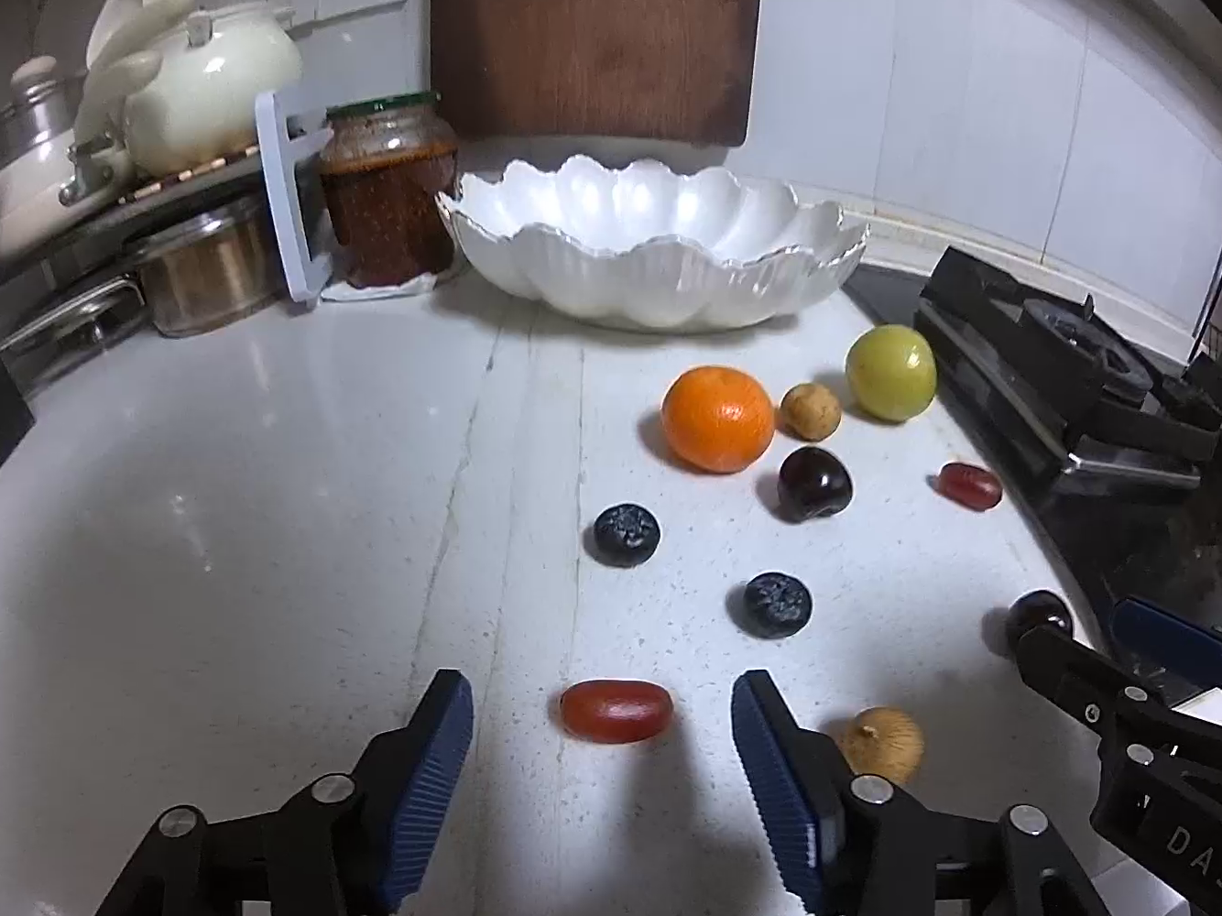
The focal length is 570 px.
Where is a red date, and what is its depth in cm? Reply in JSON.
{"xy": [616, 709], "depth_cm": 14.0}
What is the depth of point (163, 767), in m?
0.13
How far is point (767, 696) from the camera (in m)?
0.10
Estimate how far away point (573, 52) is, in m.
0.33
